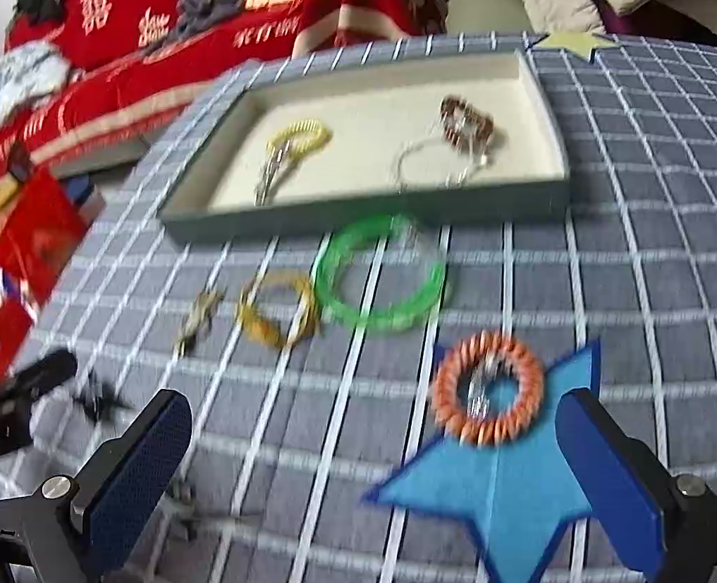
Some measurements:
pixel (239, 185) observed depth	35.7 centimetres
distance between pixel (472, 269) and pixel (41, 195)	62.5 centimetres
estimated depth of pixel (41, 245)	53.9 centimetres
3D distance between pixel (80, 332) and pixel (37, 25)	251.9 centimetres
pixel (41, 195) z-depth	51.7 centimetres
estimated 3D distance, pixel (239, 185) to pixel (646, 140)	34.5 centimetres
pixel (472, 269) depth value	24.4 centimetres
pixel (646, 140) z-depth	27.6 centimetres
